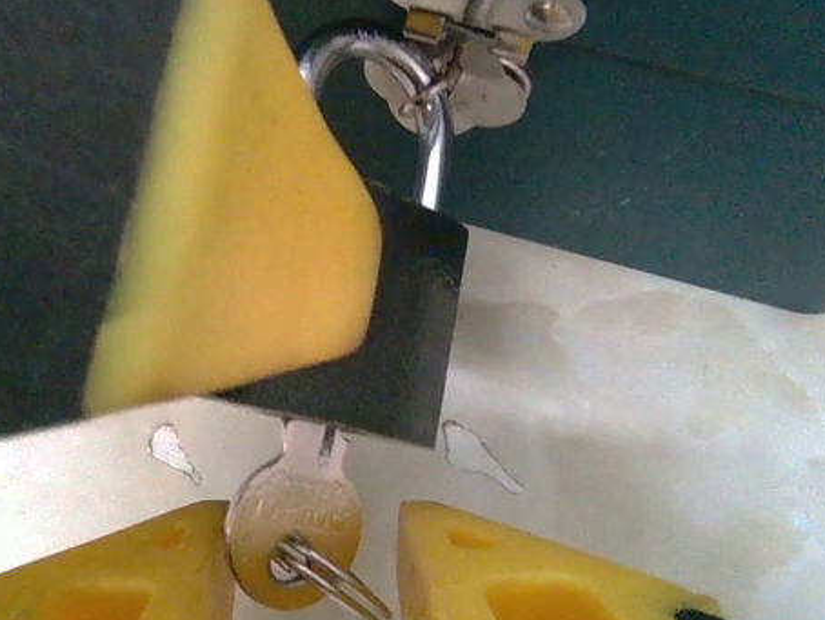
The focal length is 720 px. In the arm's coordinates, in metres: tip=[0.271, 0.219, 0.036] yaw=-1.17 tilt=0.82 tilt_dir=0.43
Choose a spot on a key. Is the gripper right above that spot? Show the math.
Key: pixel (295, 515)
Spot straight below the gripper: (317, 538)
Gap right in the image ~ -0.003 m
Gap up in the image ~ 0.002 m
Image right, in the arm's axes = (cos(yaw), sin(yaw)) = (cos(-1.17), sin(-1.17)) = (0.390, -0.921)
Image up, in the arm's axes = (-sin(yaw), cos(yaw)) = (0.921, 0.390)
Move = gap right * image right + gap up * image up = -0.003 * (0.390, -0.921) + 0.002 * (0.921, 0.390) = (0.001, 0.004) m
New position = tip + move = (0.271, 0.219) + (0.001, 0.004) = (0.272, 0.223) m
Length of the move = sqrt(0.001**2 + 0.004**2) = 0.004 m
Lined up (within 0.02 m)? 0.004 < 0.02, so yes
